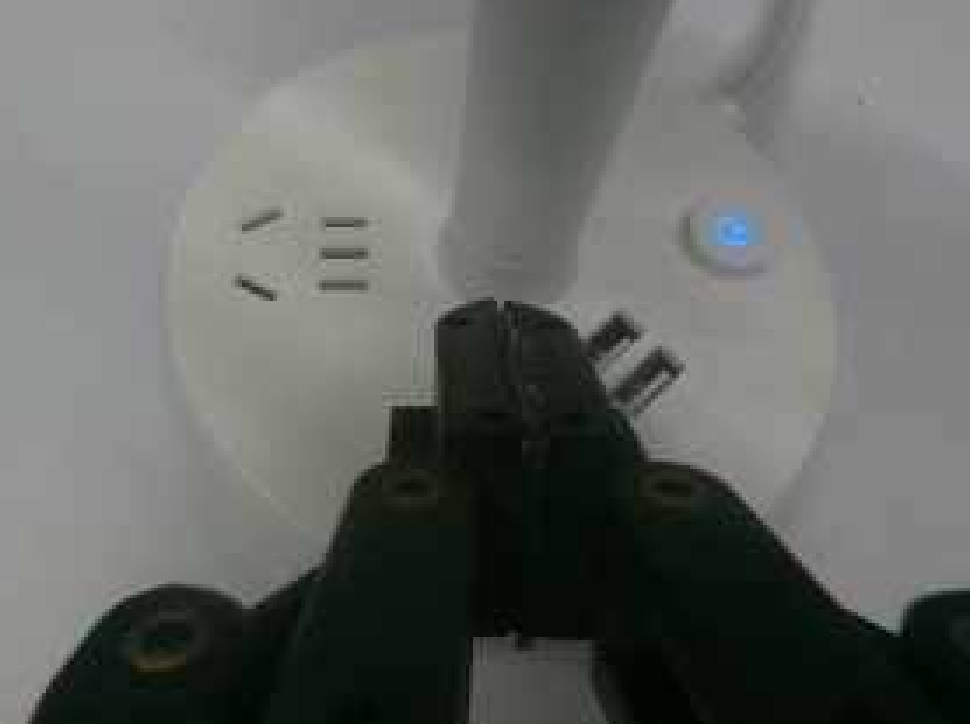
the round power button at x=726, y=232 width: 1.6 cm
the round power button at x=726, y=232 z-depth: 13.3 cm
